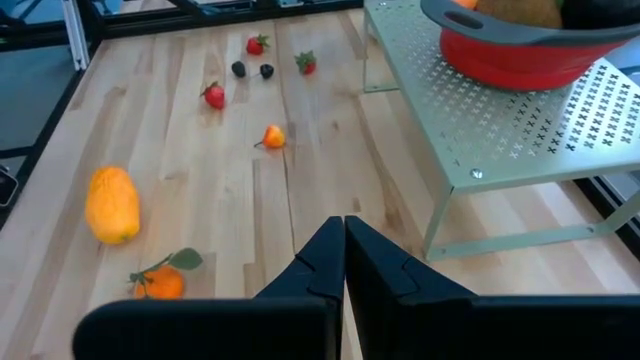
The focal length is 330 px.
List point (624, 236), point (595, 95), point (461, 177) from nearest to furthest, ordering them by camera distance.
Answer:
point (461, 177)
point (595, 95)
point (624, 236)

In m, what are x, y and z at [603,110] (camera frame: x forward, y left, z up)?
(0.291, -0.258, 0.061)

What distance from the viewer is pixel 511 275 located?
33.9 centimetres

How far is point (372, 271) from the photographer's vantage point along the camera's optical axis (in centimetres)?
7.1

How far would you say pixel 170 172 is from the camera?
450mm

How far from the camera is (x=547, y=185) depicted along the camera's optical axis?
0.41 meters

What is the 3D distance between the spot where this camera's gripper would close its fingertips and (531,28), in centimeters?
22.7

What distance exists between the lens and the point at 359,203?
0.40 m

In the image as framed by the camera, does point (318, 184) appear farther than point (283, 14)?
No

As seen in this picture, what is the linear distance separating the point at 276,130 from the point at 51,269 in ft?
1.02

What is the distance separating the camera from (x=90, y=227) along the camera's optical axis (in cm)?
40.0

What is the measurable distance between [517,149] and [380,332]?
0.26 metres

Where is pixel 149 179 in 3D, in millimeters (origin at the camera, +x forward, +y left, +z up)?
(444, 231, -1)

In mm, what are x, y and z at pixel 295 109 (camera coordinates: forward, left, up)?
(519, 36, 110)

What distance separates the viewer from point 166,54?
0.64 metres

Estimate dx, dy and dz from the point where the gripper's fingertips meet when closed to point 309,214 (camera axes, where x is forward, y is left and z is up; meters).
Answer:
(0.288, 0.021, -0.025)

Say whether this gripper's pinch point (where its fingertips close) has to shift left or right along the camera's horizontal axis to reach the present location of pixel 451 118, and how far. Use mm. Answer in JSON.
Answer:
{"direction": "right", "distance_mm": 111}

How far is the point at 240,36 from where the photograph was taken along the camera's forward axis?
2.215 ft

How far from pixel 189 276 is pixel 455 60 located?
14.05 inches

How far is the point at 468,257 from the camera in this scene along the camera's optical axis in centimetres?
35.4

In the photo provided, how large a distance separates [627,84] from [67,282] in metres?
0.62

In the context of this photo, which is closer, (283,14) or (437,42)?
(437,42)

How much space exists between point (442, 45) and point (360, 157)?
0.17 metres

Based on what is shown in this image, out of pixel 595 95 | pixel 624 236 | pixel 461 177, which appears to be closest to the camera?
pixel 461 177

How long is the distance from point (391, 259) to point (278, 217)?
0.33 metres

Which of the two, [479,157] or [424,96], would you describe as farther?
[424,96]

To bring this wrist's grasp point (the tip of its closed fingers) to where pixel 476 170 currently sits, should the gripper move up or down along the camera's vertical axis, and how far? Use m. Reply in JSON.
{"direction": "up", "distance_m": 0.025}
